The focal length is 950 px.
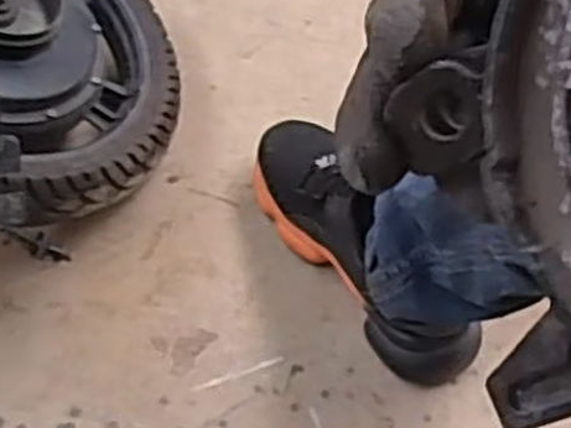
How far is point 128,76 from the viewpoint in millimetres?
909

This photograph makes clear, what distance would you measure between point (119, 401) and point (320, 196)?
0.226 m

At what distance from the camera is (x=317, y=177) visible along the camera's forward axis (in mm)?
780

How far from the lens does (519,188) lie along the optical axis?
229 millimetres

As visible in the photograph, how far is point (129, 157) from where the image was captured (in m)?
0.817

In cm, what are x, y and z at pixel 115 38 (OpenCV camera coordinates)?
(-16.8, -17.3, 93.7)

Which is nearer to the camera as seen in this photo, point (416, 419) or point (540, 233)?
point (540, 233)

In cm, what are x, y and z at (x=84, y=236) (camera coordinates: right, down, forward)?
(-17.8, 2.0, 84.8)

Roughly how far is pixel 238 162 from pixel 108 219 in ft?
0.443

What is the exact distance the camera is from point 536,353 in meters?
0.219

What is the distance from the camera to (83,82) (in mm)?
827

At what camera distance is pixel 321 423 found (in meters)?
0.734

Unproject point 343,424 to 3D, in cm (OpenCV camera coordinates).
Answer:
(4.5, 16.2, 73.4)

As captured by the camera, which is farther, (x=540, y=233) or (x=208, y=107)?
(x=208, y=107)

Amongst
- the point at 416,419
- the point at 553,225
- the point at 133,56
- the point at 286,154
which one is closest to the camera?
the point at 553,225

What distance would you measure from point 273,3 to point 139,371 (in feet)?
1.569

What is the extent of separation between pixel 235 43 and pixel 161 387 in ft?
1.350

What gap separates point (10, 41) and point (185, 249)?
0.751 feet

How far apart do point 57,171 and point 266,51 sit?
1.057ft

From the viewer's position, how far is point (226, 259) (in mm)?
830

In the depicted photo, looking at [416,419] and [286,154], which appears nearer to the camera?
[416,419]

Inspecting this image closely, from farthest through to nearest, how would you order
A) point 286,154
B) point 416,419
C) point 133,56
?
point 133,56
point 286,154
point 416,419

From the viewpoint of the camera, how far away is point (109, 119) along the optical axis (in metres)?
0.863
